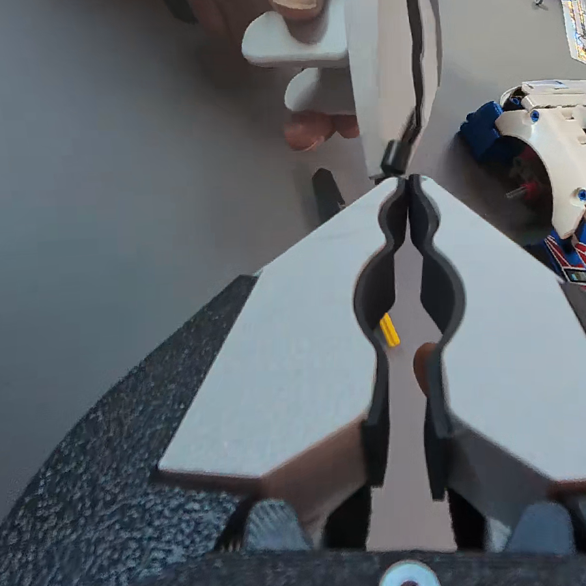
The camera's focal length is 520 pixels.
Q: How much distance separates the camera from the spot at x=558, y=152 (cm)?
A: 22.4 cm.
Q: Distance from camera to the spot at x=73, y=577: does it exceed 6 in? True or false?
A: false
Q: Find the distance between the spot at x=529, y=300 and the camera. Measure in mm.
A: 84 mm.
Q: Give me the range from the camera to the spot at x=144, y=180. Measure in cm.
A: I'd say 22.0 cm.
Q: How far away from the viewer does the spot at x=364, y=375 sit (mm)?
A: Maybe 78 mm.
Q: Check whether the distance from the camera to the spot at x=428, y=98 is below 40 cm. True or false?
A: true
